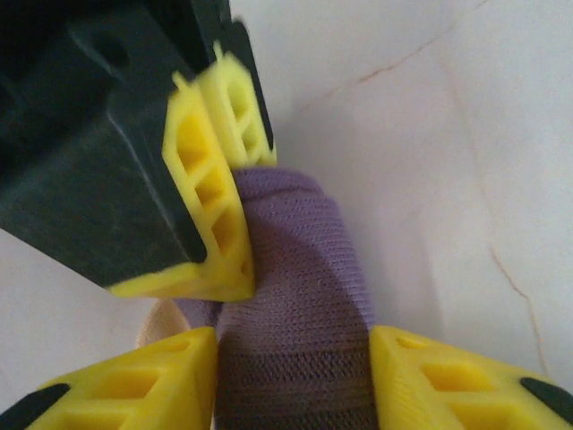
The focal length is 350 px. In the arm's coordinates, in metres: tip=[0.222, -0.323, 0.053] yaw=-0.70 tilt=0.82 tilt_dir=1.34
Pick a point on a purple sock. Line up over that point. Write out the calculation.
Purple sock: pixel (300, 305)
Where the gripper would land: (292, 345)
Gap right in the image: about 0.003 m
Gap up in the image: about 0.010 m
Image right, in the arm's axes = (cos(yaw), sin(yaw)) = (cos(-0.70), sin(-0.70)) = (0.765, -0.644)
Image up, in the arm's axes = (-sin(yaw), cos(yaw)) = (0.644, 0.765)
Move = gap right * image right + gap up * image up = 0.003 * (0.765, -0.644) + 0.010 * (0.644, 0.765) = (0.009, 0.006) m
Target = tip + move = (0.222, -0.323) + (0.009, 0.006) = (0.231, -0.317) m
Distance to move = sqrt(0.009^2 + 0.006^2) = 0.011 m
Lined up before moving (within 0.02 m)? 0.011 < 0.02, so yes
